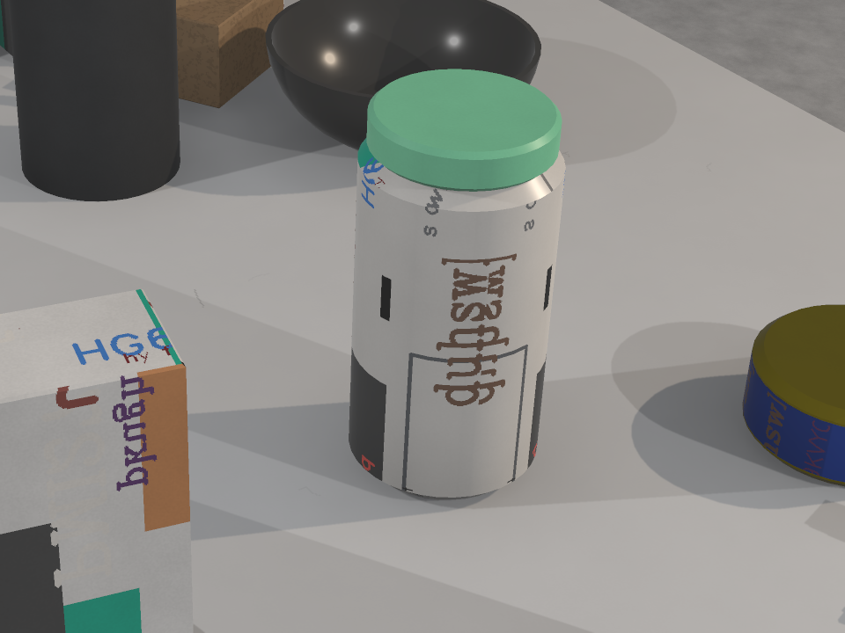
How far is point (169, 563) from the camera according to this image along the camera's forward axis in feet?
1.598

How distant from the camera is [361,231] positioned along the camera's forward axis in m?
0.638

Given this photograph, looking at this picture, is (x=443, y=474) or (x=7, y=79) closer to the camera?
(x=443, y=474)

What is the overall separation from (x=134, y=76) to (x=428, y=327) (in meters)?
0.262

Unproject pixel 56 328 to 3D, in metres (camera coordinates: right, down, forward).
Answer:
(-0.094, 0.003, 0.466)

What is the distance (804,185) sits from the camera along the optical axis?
2.960ft

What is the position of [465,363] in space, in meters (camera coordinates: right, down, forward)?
(0.015, 0.017, 0.640)

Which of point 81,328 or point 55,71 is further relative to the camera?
point 55,71

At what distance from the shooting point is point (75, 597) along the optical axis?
1.575ft

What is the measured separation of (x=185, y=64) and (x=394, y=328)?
1.130 feet

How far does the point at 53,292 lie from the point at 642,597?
0.300 meters

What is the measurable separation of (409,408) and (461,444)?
0.078 feet

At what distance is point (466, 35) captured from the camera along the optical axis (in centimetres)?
95.8

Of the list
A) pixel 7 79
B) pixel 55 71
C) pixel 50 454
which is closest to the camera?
pixel 50 454

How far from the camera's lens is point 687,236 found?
33.66 inches

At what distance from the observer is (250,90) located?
96.1cm

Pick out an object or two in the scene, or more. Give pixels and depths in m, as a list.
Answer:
- bowl [386,52]: 0.965 m
- jar [453,280]: 0.621 m

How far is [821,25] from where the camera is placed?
3032mm
